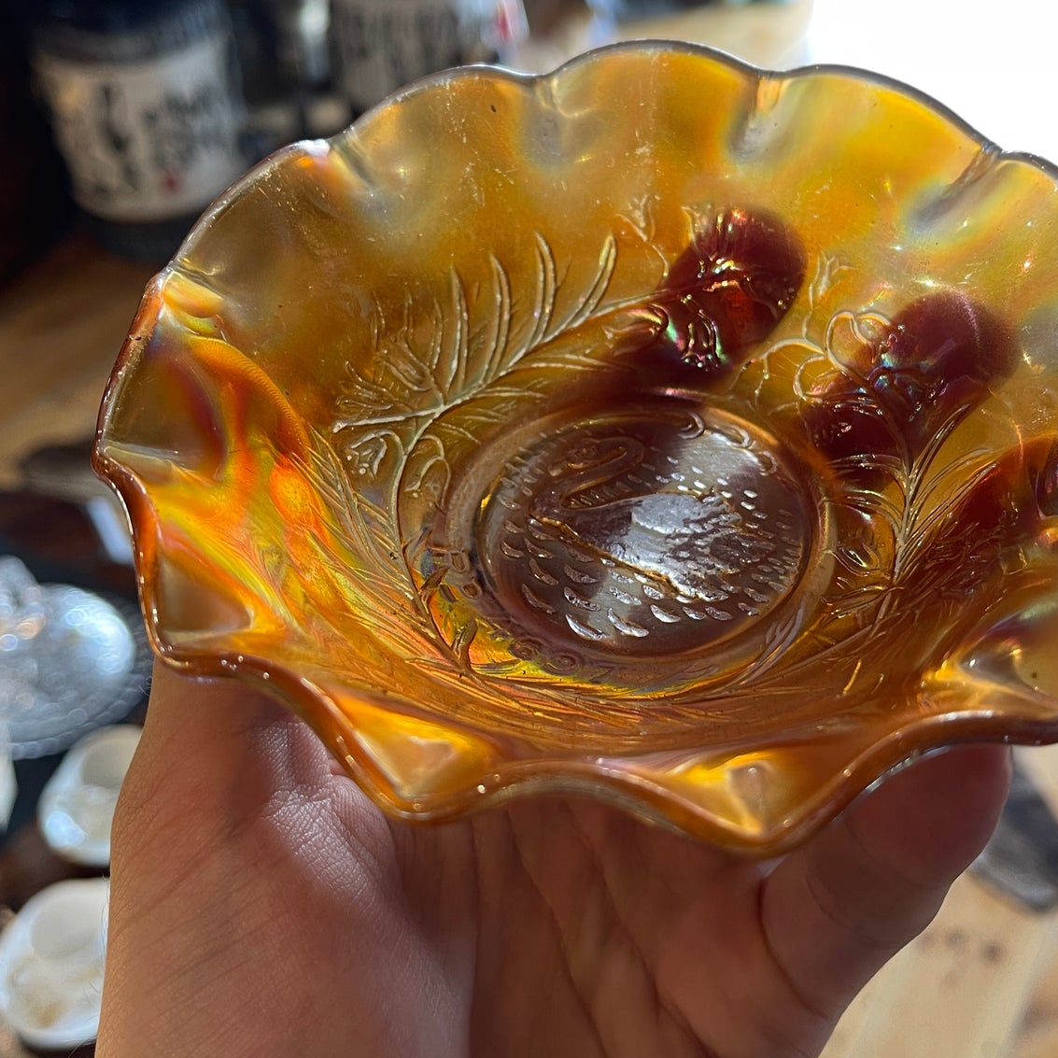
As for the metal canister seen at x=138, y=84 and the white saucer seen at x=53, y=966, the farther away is the metal canister.
